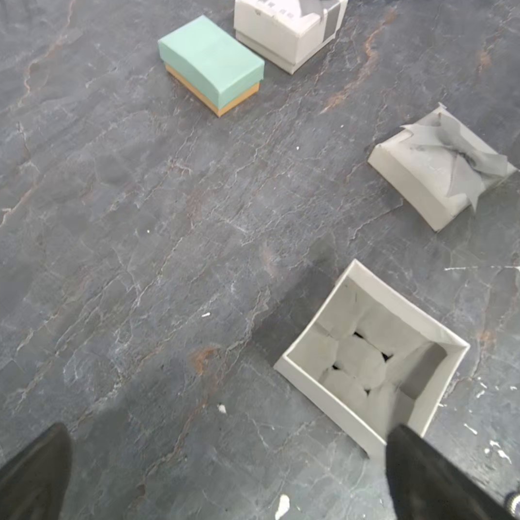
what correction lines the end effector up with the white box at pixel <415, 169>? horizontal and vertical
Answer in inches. 5.3 inches right and 1.1 inches up
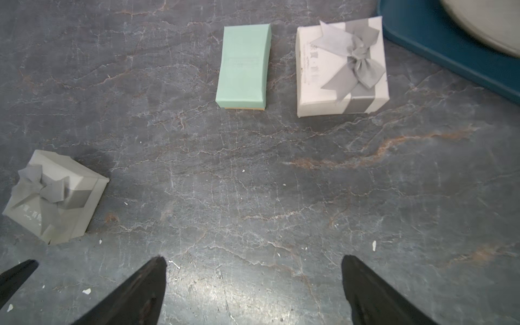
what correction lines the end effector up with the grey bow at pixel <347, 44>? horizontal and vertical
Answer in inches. 3.2 inches right and 4.0 inches up
